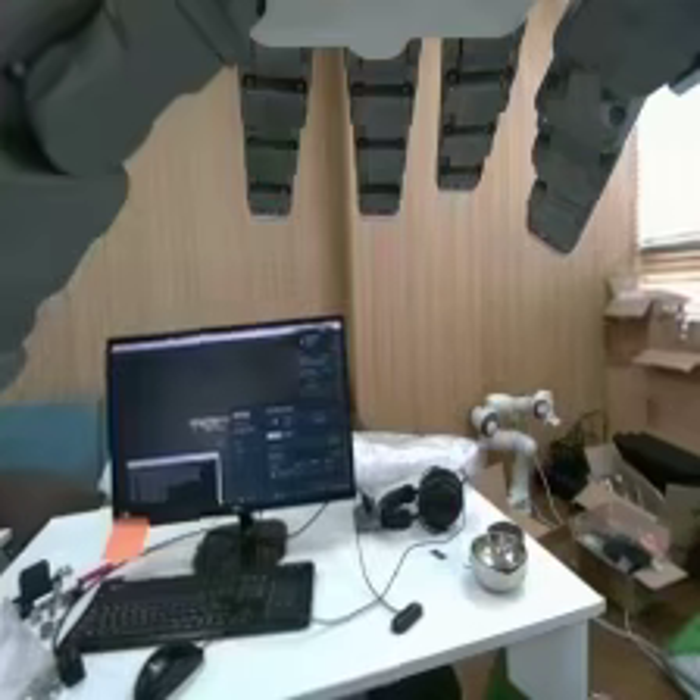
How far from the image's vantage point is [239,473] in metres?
0.973

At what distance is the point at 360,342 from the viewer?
263.7 cm

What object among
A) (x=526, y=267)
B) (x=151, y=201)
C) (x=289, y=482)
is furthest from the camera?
(x=526, y=267)

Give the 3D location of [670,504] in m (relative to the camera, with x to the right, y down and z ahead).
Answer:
(1.514, 0.565, 2.035)

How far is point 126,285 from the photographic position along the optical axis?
248.0 centimetres

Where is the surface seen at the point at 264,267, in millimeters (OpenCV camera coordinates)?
(-562, -380, 2665)

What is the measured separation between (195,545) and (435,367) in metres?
2.004

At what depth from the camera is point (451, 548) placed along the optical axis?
0.956 meters

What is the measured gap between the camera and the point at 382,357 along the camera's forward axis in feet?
8.794

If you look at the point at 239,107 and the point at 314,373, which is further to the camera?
the point at 239,107

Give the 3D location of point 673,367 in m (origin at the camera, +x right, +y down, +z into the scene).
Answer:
(2.025, 0.090, 2.694)

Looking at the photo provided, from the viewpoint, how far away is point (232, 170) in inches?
102.12

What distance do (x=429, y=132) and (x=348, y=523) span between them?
2183mm

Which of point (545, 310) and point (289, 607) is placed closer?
point (289, 607)

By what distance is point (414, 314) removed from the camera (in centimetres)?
273.0

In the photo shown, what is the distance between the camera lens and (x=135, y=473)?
951mm

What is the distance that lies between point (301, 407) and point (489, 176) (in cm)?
235.4

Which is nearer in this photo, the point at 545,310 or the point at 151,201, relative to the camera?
the point at 151,201

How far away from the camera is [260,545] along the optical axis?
0.991m

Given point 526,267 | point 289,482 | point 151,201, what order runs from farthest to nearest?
point 526,267
point 151,201
point 289,482

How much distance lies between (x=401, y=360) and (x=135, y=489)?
1942 millimetres

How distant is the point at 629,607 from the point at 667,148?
8.107 ft

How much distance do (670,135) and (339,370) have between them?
3.266 m
